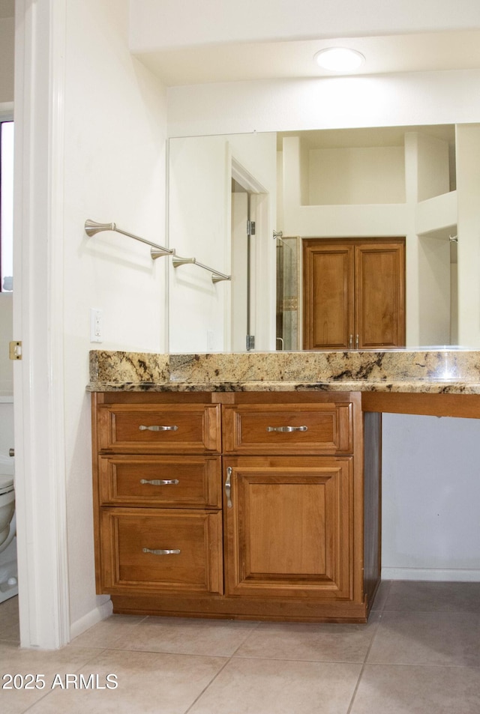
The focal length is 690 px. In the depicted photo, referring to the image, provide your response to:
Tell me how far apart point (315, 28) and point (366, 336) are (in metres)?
1.12

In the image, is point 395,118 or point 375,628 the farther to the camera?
point 395,118

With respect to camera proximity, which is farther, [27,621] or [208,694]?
[27,621]

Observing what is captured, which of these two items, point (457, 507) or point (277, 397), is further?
point (457, 507)

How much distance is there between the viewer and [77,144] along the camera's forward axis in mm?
2182

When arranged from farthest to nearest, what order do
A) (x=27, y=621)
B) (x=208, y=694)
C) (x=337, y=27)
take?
(x=337, y=27)
(x=27, y=621)
(x=208, y=694)

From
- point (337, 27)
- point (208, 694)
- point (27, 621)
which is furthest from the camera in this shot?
point (337, 27)

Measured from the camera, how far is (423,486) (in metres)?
2.62

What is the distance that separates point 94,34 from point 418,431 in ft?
5.93

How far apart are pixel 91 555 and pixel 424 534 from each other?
1.24 meters

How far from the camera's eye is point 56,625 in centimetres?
202

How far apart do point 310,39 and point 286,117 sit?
0.38 m

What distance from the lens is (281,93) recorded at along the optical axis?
279 centimetres

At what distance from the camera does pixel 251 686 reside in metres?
1.76

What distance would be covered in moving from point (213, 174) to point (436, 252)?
3.13 ft

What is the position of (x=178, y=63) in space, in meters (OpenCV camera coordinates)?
(-0.23, -1.13, 2.66)

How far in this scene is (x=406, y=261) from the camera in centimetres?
261

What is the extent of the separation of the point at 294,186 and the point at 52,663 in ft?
6.15

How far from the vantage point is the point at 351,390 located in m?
2.11

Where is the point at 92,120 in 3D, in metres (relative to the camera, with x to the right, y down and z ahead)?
(-0.48, -0.78, 2.28)

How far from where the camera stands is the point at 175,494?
7.29 feet

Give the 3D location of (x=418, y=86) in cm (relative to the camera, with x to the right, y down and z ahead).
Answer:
(70, -105, 271)

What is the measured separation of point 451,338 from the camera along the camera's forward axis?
257cm
